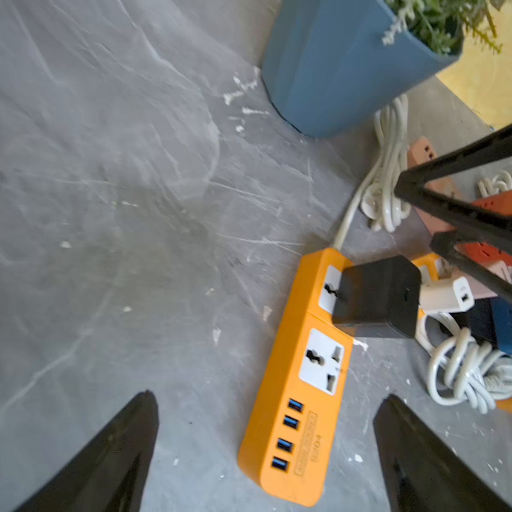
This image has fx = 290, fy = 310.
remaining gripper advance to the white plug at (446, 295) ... 14.3 cm
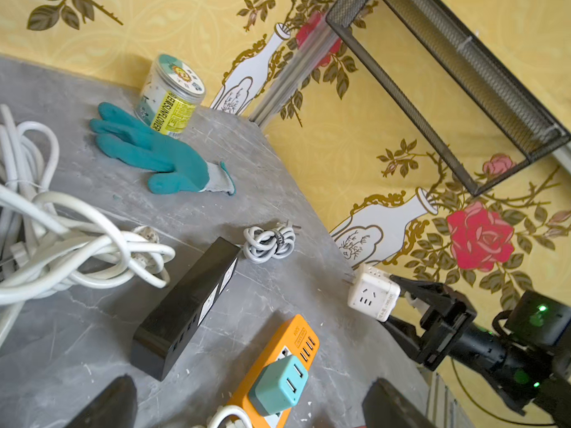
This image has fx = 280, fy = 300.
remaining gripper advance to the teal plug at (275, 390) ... 9.6 cm
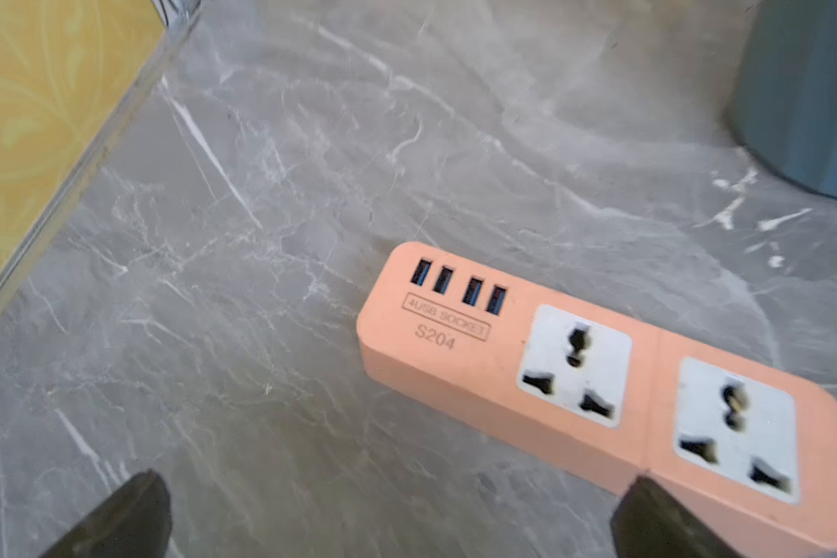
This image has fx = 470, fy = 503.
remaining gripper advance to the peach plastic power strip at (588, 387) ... 5.8 cm
